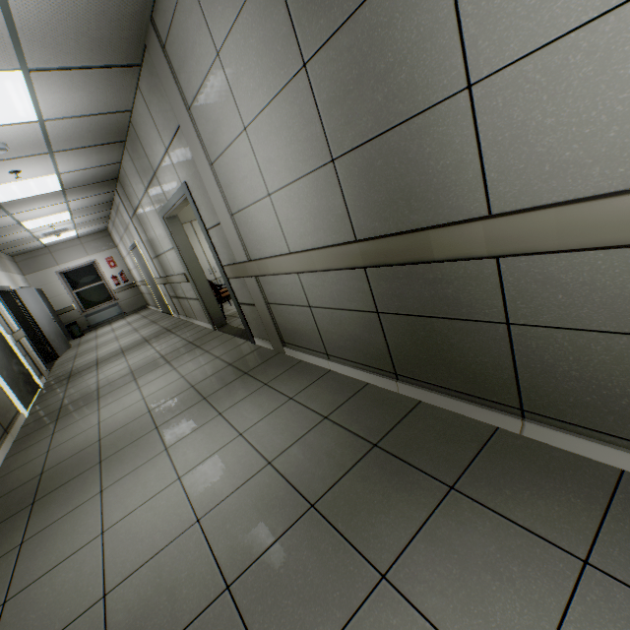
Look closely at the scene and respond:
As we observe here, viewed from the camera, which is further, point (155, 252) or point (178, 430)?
point (155, 252)

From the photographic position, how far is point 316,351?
307cm

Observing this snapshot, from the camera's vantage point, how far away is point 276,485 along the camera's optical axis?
1.87m

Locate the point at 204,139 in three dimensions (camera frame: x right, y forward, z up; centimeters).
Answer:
(-102, 291, 162)

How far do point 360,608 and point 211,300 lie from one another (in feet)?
16.6

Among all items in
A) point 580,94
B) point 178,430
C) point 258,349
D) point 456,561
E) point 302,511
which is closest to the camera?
point 580,94

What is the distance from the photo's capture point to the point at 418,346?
196 centimetres

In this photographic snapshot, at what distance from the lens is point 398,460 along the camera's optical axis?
5.74 feet

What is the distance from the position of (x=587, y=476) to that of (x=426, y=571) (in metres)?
0.80

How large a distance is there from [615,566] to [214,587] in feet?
5.15

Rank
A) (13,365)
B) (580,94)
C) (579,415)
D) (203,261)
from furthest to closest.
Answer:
(203,261) → (13,365) → (579,415) → (580,94)

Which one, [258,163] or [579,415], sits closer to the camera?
[579,415]

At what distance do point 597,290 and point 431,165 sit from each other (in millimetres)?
805

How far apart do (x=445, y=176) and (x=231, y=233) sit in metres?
2.43

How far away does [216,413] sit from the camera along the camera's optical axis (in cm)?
291

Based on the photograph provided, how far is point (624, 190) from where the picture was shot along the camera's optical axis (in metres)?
0.94

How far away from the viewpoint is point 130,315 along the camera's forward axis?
1260 cm

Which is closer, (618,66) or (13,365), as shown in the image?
(618,66)

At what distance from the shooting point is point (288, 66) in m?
1.77

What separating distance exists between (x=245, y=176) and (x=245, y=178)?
2cm

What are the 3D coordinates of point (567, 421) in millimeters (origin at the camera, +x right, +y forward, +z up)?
(1152, 1438, -487)

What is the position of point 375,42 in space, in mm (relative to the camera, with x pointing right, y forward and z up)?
(259, 1348, 1164)

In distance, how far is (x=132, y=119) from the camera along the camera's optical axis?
423cm
